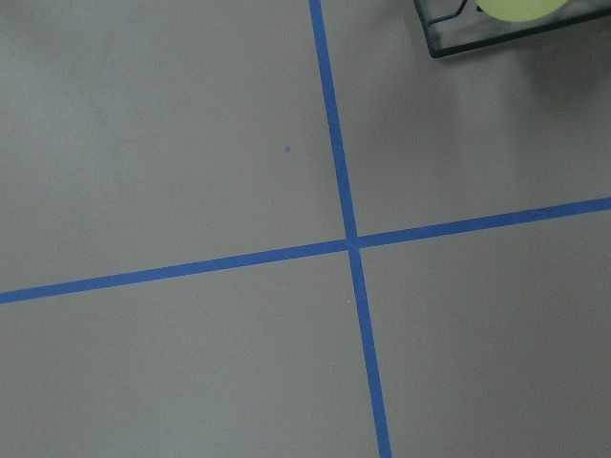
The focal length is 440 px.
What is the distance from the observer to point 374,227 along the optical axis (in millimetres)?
386

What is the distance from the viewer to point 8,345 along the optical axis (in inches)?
16.47

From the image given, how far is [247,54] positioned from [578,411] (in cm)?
41.7

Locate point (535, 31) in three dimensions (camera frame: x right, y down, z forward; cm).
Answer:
(19.4, -16.8, 37.3)

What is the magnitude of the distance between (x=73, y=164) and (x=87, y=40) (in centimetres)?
12.0

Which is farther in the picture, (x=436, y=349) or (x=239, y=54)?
(x=239, y=54)

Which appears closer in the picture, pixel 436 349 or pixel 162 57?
pixel 436 349

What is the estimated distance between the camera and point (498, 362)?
0.370 metres

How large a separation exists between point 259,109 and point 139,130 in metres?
0.114

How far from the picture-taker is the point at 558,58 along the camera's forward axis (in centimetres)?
37.4

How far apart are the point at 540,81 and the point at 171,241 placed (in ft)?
1.152

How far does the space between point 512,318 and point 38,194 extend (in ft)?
1.453

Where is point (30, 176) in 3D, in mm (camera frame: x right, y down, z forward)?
(-263, -52, 422)

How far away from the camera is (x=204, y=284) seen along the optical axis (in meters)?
0.400

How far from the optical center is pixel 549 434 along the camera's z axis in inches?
14.33

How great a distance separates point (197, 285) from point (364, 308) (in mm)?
151

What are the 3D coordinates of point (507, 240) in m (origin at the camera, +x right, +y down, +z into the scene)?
(0.170, 0.008, 0.373)

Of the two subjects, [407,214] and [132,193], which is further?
[132,193]

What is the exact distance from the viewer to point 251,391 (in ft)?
1.286

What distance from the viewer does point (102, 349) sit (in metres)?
0.408

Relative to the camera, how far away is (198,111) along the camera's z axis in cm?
40.7
